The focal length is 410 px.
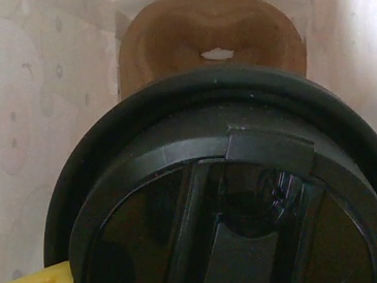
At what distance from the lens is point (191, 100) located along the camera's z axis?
92 millimetres

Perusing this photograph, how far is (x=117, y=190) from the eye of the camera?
3.12 inches

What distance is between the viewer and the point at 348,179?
75 millimetres

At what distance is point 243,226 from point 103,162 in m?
0.036

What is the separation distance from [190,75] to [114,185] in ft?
0.094

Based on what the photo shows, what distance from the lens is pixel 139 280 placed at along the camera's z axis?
0.274 ft

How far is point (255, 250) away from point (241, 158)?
2.0cm

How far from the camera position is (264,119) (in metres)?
0.082

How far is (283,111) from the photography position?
0.299 ft

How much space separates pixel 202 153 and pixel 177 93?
21 millimetres

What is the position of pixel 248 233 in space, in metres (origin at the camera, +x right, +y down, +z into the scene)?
(0.012, 0.018, 0.081)

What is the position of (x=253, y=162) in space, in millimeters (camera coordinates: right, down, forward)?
(12, 4, 74)

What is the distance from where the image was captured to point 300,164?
73mm

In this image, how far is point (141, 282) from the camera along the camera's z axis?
8.4 centimetres

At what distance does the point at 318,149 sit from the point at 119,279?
1.85 inches

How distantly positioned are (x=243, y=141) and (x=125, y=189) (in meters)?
0.024

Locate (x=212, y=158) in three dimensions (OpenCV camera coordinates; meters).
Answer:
(0.005, 0.003, 0.076)

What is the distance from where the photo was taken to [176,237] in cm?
8.1
